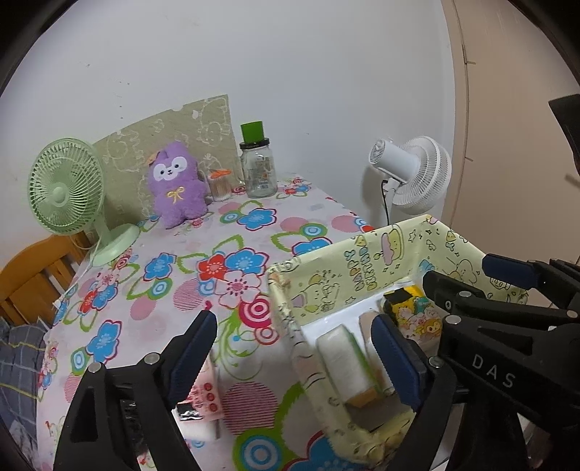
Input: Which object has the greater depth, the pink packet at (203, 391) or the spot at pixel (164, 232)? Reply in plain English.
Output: Out of the pink packet at (203, 391) and the spot at pixel (164, 232), the one further from the camera is the spot at pixel (164, 232).
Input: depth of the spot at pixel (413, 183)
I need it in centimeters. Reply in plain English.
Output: The spot at pixel (413, 183) appears at a camera distance of 61 cm.
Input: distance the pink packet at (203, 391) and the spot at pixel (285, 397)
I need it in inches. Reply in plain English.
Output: distance from the pink packet at (203, 391) to the spot at pixel (285, 397) is roughly 3 in
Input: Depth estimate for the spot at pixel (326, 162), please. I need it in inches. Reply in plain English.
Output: The distance between the lens and the spot at pixel (326, 162) is 28 in.
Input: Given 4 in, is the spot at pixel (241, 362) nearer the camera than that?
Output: no
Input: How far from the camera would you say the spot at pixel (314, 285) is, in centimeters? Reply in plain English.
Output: The estimated depth of the spot at pixel (314, 285) from the camera is 20 cm.
